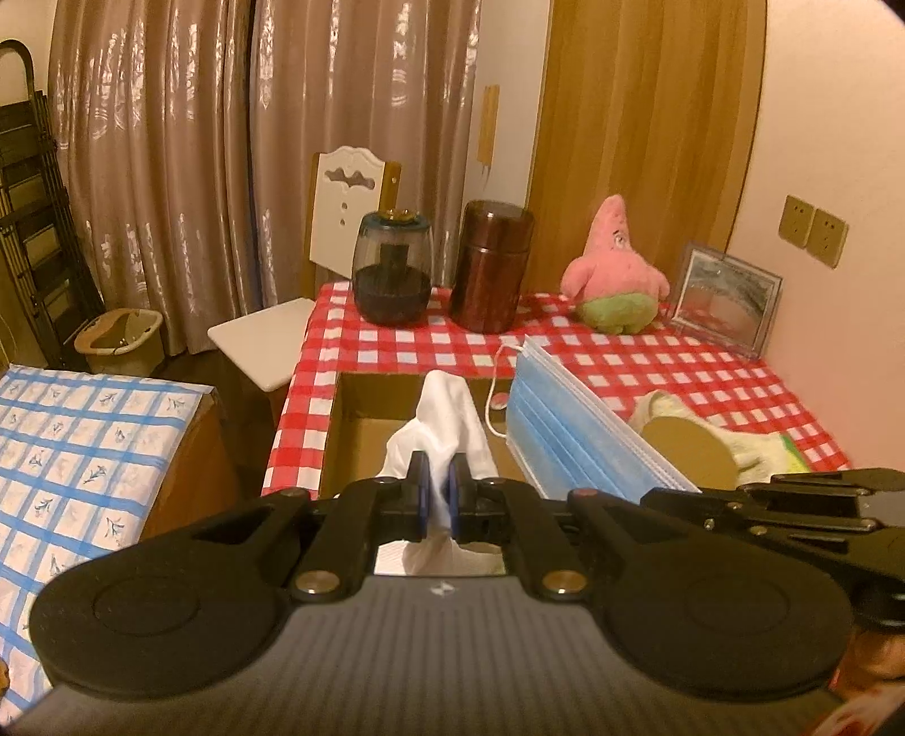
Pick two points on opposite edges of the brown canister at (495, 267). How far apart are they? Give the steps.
Real size: about 10.3 cm
Opposite edges: (458, 262), (524, 272)
Size in pixels = sqrt((524 - 458)^2 + (272 - 262)^2) = 67 px
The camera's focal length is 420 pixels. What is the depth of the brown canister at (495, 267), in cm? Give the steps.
Distance from the camera = focal length * real size / size in pixels = 420 * 10.3 / 67 = 64.6 cm
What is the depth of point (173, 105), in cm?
114.9
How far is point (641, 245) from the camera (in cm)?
76.8
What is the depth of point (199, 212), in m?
1.40
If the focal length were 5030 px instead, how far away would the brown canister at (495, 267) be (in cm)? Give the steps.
Distance from the camera = focal length * real size / size in pixels = 5030 * 10.3 / 67 = 773.3 cm
